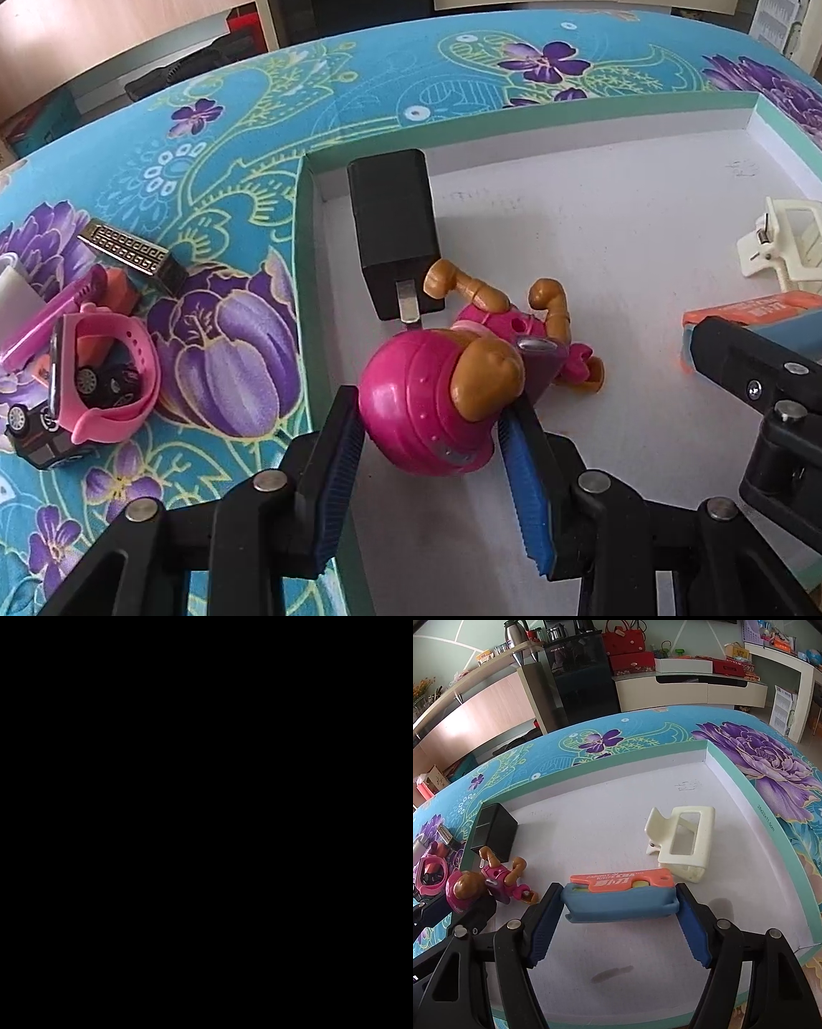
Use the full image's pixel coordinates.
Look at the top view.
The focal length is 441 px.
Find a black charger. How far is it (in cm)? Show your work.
Position in the image: (394, 236)
Edges: (357, 245), (437, 233)
Apparent span = sqrt((437 - 357)^2 + (245 - 233)^2) = 81 px
True span ≈ 2.7 cm
Depth = focal length * true span / apparent span = 441 * 2.7 / 81 = 14.7 cm
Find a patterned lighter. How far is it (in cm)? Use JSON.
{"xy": [133, 258], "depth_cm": 17.9}
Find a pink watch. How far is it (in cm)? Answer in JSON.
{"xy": [104, 372], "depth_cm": 13.7}
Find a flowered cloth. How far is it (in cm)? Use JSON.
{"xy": [168, 150], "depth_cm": 24.6}
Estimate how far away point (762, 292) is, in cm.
16.1
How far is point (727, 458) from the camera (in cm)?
12.3
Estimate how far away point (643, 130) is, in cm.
22.1
